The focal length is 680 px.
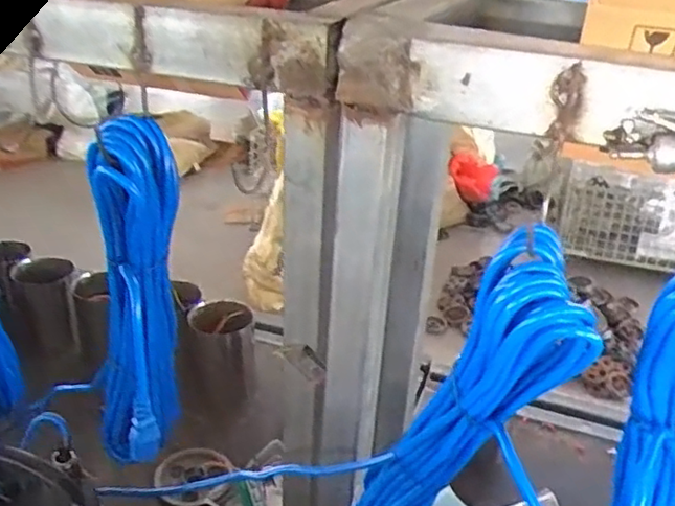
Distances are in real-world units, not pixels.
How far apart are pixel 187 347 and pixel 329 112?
821mm

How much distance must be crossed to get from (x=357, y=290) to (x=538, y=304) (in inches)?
6.51

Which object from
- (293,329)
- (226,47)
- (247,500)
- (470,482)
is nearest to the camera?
(226,47)

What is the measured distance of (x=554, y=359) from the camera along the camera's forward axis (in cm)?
45.1

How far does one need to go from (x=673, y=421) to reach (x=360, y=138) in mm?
299

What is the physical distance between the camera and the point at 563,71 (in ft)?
1.459

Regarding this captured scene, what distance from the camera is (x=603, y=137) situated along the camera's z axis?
451mm

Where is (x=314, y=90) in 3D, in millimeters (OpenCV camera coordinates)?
(-18, -128, 539)

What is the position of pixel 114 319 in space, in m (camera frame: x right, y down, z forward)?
(-0.207, 0.062, 0.635)

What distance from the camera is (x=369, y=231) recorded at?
552 mm

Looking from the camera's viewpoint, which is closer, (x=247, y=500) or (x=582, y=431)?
(x=247, y=500)

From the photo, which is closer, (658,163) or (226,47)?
(658,163)

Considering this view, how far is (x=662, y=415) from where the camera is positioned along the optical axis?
473 millimetres

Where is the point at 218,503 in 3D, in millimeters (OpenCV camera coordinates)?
(-185, 389, 1062)

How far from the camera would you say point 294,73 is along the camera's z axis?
1.765 feet

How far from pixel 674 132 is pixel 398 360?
538 millimetres

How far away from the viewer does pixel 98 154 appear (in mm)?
537

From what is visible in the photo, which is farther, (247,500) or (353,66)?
(247,500)

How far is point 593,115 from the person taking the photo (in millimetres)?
445

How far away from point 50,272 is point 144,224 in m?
0.894

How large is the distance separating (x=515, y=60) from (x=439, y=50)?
52 millimetres

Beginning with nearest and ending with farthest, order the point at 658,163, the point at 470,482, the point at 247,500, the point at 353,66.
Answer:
the point at 658,163 → the point at 353,66 → the point at 247,500 → the point at 470,482

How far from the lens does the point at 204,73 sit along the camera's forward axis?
1.803 feet
